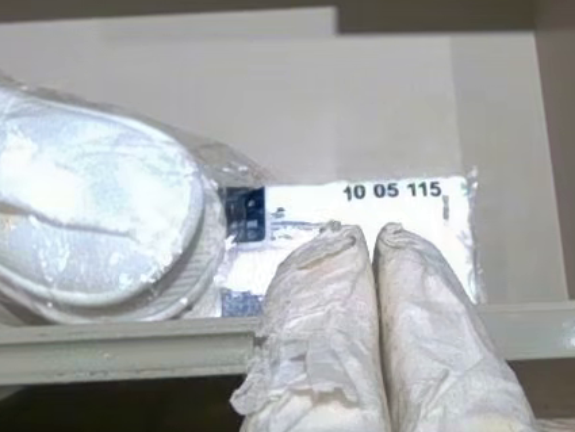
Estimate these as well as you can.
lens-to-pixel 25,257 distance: 49.4 centimetres
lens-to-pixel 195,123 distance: 58.6 centimetres
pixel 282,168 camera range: 57.4 centimetres
